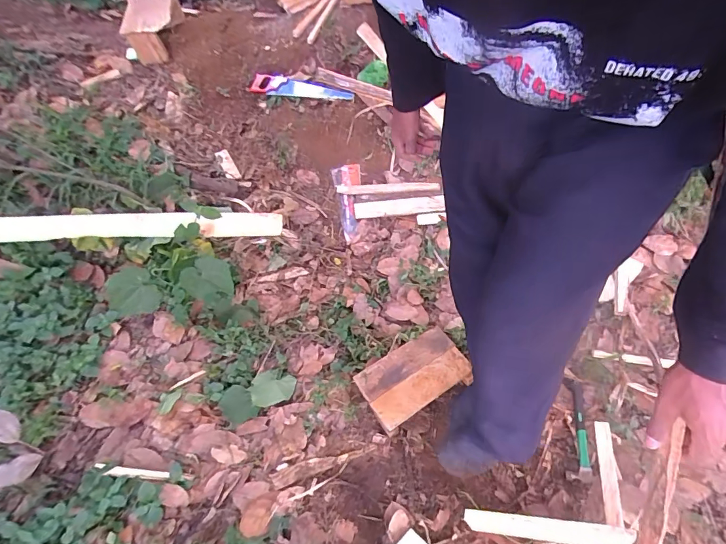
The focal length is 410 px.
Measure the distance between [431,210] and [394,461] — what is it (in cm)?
83.0

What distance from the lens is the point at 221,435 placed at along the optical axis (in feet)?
3.599

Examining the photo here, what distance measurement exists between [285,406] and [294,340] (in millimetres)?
205

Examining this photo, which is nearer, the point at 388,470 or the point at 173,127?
the point at 388,470

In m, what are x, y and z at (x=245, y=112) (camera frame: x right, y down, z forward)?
(-0.478, -0.656, 1.741)

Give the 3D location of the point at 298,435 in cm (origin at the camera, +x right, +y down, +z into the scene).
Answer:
(-15.8, 41.3, 105.6)

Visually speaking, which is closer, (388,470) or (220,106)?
(388,470)

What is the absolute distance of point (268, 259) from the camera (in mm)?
1432

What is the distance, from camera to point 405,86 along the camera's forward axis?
674 millimetres

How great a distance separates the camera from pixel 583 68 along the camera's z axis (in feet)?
0.898

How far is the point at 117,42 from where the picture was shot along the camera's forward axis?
208.9cm

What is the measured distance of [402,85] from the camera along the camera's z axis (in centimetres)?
67.3

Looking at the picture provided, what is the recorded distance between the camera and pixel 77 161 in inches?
63.48

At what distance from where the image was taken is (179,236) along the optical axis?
1.427 metres

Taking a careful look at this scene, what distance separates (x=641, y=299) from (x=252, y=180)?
137.4 centimetres

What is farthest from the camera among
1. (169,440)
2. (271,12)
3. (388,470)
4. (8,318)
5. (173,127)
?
(271,12)

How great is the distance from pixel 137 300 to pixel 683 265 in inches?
69.30

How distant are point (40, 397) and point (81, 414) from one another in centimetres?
13.5

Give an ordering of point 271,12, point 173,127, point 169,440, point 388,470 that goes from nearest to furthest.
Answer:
point 388,470 → point 169,440 → point 173,127 → point 271,12

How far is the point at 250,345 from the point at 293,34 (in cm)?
139.5

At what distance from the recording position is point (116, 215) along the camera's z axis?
1.506m

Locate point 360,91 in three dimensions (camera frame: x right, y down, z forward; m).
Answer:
(-0.005, -0.695, 1.593)

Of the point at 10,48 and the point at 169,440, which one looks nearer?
the point at 169,440
